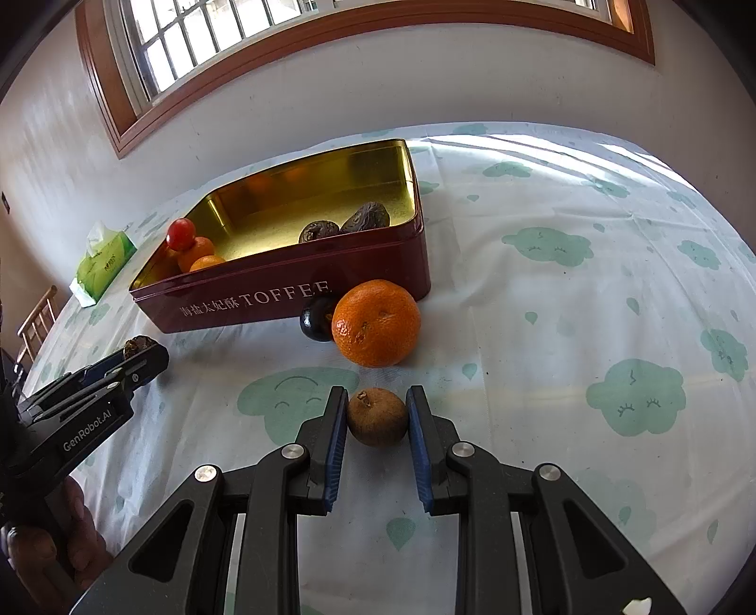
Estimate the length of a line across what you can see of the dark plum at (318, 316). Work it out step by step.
Real size ≈ 2.5 cm
Edge pixels: (314, 340), (322, 295)
Apparent size = √((322 − 314)² + (340 − 295)²) = 46 px
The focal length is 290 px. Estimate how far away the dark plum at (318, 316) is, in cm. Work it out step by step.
Depth = focal length × real size ÷ apparent size = 290 × 2.5 ÷ 46 = 15.8 cm
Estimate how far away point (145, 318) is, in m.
0.230
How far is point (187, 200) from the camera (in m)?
0.478
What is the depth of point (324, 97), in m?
0.483
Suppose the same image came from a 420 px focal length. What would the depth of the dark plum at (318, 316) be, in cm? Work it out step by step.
Depth = focal length × real size ÷ apparent size = 420 × 2.5 ÷ 46 = 22.8 cm
